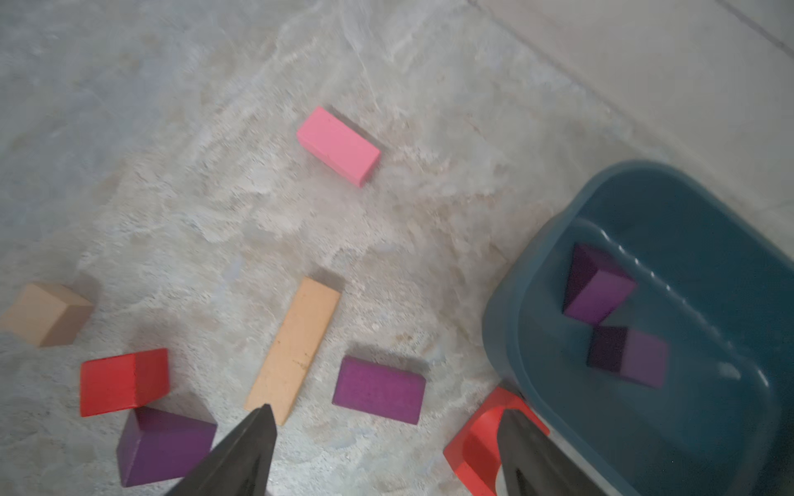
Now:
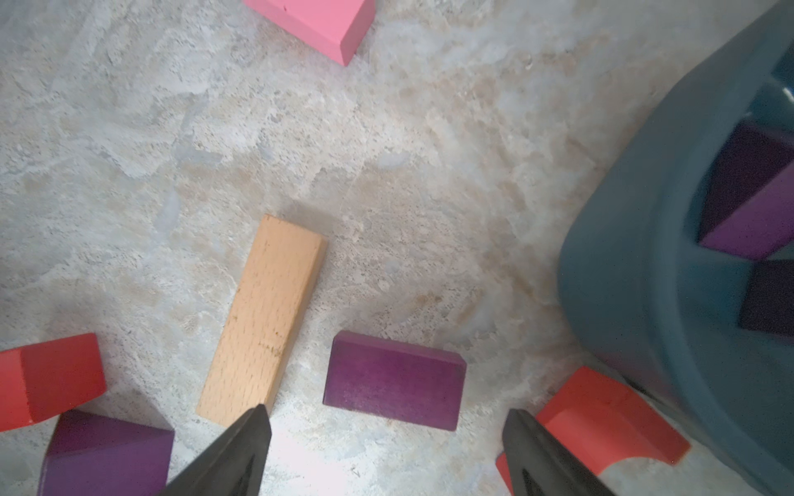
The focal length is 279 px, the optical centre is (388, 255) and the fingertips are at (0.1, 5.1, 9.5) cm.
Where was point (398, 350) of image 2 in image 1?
[382, 370]
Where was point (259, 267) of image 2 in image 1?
[297, 309]
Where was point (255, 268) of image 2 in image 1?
[295, 310]
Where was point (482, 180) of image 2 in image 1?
[439, 265]
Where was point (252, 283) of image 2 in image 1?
[292, 320]
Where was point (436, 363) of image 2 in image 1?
[407, 380]
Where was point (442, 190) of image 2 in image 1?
[415, 268]
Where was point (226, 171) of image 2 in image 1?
[276, 244]
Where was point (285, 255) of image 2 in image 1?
[315, 303]
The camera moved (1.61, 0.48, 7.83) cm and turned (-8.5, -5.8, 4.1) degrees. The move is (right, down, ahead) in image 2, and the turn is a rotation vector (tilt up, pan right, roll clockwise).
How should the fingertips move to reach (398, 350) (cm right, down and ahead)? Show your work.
Same point in image 1: (382, 370)
Lens distortion: small, but non-square pixels can throw off triangulation
Estimated depth: about 12.3 cm
Right of the camera: about 0.4 cm
Down from the camera: about 3.9 cm
From the fingertips = (right, down, depth) - fingertips = (0.4, 3.9, 12.3) - (0.1, 5.1, 9.5) = (0.3, -1.2, 2.8) cm
Would the fingertips close on that exact spot? no
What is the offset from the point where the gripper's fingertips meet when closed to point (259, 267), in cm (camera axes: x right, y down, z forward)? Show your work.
Same point in image 1: (297, 309)
Lens distortion: small
With the camera's turn undone = (297, 309) rotated by (8.5, 5.8, -4.1) degrees = (331, 271)
Parallax in x = 331 - 259 = 72 px
Pixels from centre = 331 - 388 = -57 px
Depth = (focal length * move right - pixels from centre * move ahead) / parallax = (279 * 1.61 - (-57) * 7.83) / 72 = (449.19 - (-446.31)) / 72 = 895.5 / 72 = 12.4 cm
Right of the camera = (x - centre x) * depth / focal length = (259 - 388) * 12.4 / 279 = -5.7 cm
Down from the camera = (y - centre y) * depth / focal length = (267 - 255) * 12.4 / 279 = 0.5 cm
From the fingertips = (right, down, depth) - fingertips = (-5.7, 0.5, 12.4) - (0.1, 5.1, 9.5) = (-5.8, -4.6, 2.9) cm
Would the fingertips close on that exact spot? no
